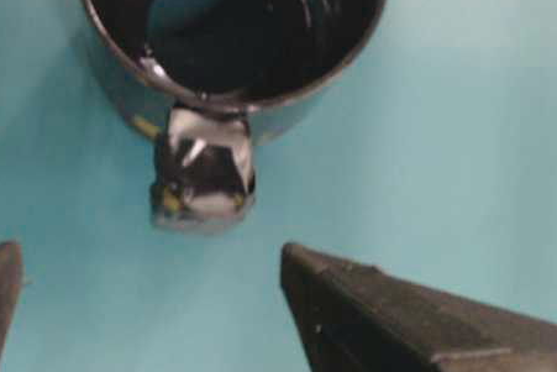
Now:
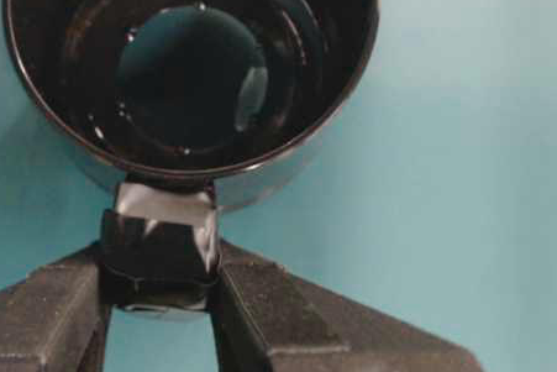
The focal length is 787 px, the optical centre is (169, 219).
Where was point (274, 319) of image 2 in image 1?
on the gripper
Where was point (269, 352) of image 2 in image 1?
on the gripper
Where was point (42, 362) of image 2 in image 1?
on the gripper
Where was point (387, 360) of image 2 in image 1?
on the gripper
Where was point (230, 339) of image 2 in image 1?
on the gripper
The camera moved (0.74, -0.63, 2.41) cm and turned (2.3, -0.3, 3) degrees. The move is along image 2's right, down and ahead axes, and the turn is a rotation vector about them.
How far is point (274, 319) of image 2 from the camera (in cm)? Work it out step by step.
Match in image 1: it moves with the camera, so can't triangulate
Depth: about 11.2 cm
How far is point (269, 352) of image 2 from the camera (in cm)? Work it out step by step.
Match in image 1: it moves with the camera, so can't triangulate
Depth: about 10.1 cm
